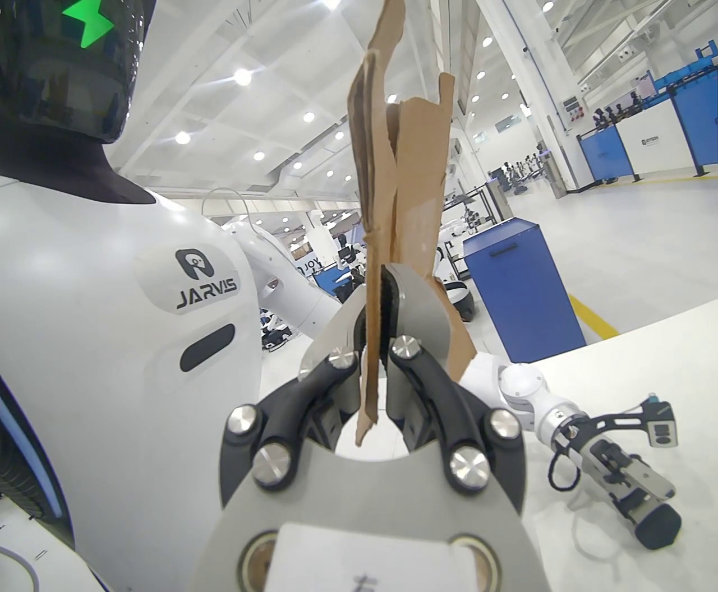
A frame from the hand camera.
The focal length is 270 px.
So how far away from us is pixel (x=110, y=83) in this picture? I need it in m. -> The depth is 0.229 meters.
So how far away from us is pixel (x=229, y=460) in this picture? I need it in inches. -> Estimated at 2.5 inches.
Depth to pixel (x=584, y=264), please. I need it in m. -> Roughly 2.616 meters.
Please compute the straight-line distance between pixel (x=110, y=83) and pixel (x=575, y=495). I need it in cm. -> About 77.4 centimeters.
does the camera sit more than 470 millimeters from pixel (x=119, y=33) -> No
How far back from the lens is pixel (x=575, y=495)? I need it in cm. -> 38.2 centimeters.
